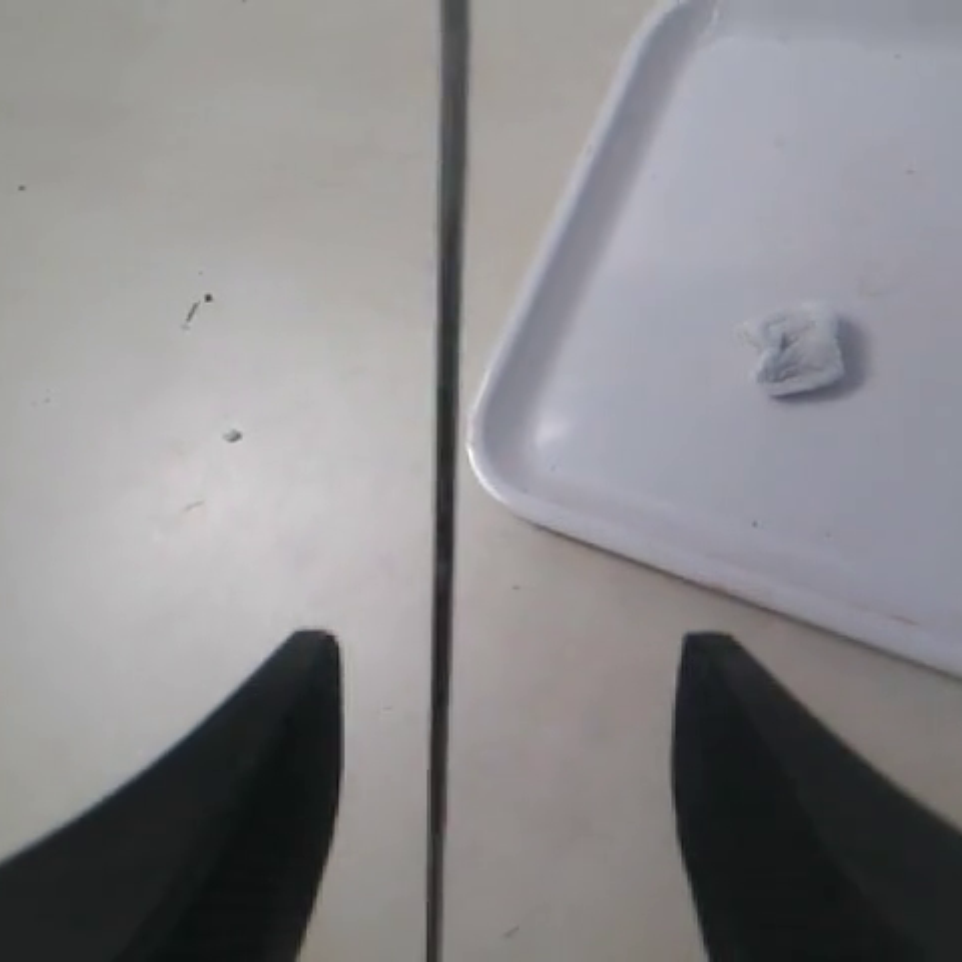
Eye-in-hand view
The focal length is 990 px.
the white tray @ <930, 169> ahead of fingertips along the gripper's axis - 0.193 m
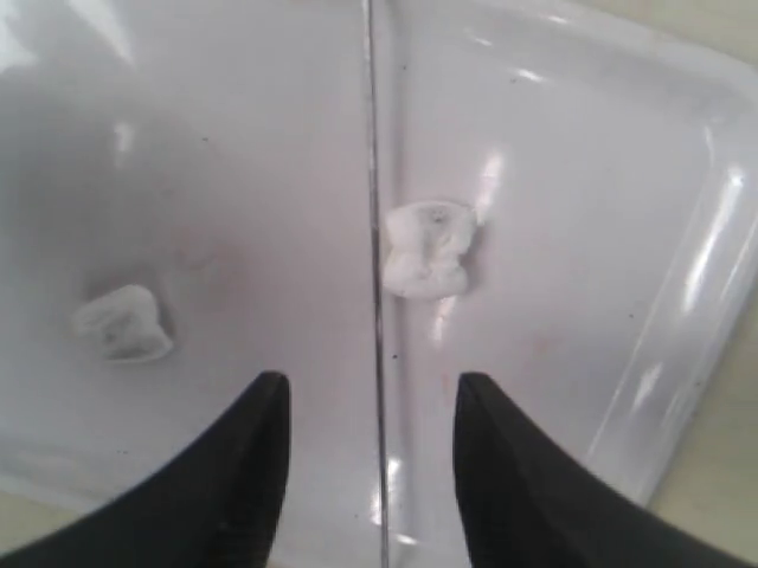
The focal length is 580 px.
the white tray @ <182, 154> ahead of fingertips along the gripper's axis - 0.078 m
